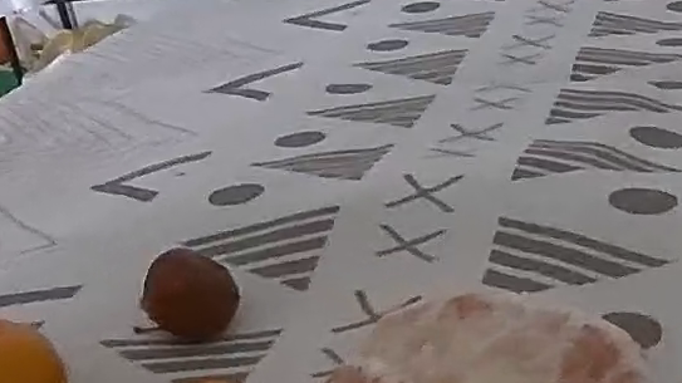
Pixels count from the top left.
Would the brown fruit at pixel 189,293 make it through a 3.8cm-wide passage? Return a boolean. true
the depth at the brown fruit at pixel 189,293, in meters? 0.24m
